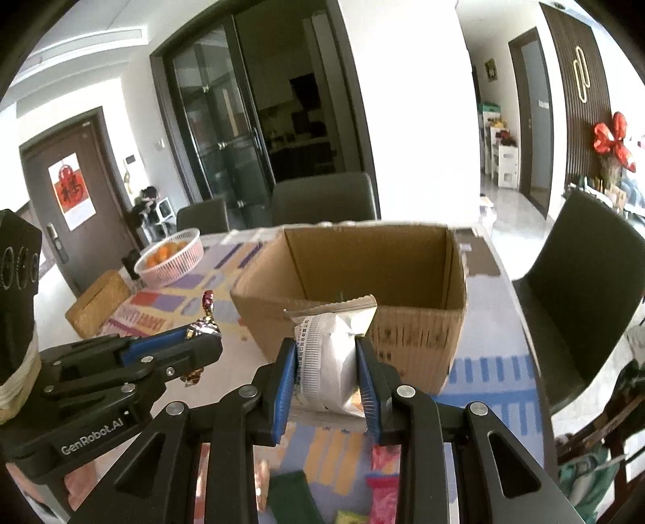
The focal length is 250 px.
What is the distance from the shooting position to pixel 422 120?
1011 mm

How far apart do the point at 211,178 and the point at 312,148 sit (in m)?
1.818

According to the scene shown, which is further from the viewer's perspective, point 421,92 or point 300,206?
point 421,92

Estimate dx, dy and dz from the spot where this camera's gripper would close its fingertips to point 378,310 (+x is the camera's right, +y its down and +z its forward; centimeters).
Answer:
(3.9, -1.1, 5.9)

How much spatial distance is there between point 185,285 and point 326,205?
50.2 cm

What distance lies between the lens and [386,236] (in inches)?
11.89

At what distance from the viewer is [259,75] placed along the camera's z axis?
8.532 ft

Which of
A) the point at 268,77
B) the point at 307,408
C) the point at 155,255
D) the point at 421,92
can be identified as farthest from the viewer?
the point at 268,77

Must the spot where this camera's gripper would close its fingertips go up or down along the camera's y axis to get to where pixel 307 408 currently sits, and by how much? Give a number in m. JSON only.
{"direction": "down", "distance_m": 0.022}

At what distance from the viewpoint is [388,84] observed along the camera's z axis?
0.942 meters

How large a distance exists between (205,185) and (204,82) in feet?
2.879

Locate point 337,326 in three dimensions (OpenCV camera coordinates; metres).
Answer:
(0.005, 0.022, 0.108)

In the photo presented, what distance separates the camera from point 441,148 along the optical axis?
106.7cm

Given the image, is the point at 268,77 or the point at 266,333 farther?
the point at 268,77

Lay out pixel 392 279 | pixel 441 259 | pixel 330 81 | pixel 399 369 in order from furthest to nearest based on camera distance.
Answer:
1. pixel 330 81
2. pixel 392 279
3. pixel 441 259
4. pixel 399 369

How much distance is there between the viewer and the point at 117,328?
0.501 meters

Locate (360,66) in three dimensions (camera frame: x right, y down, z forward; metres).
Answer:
(0.174, -1.070, 0.914)

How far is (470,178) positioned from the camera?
3.634 feet

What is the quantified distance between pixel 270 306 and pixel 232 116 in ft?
5.728

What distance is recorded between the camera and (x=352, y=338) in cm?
10.8

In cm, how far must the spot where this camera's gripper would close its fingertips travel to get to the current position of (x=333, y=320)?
2.6

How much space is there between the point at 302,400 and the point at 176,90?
227.5cm

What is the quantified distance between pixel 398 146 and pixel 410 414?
135.0 cm

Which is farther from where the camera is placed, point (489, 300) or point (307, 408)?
point (489, 300)

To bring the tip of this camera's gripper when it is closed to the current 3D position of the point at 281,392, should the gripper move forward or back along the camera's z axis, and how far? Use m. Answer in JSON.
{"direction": "back", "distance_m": 0.054}

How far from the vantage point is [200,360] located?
121mm

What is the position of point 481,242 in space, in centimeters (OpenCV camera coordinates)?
(35.5, -8.0, 48.3)
